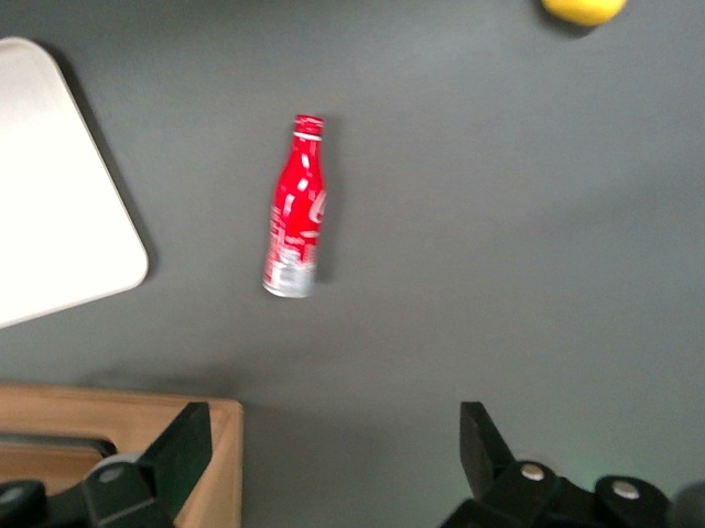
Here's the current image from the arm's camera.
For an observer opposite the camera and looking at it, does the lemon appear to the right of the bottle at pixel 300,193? No.
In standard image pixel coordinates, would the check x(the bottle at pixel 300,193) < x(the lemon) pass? Yes.
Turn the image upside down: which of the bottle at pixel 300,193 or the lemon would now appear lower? The lemon.
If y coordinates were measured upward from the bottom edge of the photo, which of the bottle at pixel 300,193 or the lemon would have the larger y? The lemon.
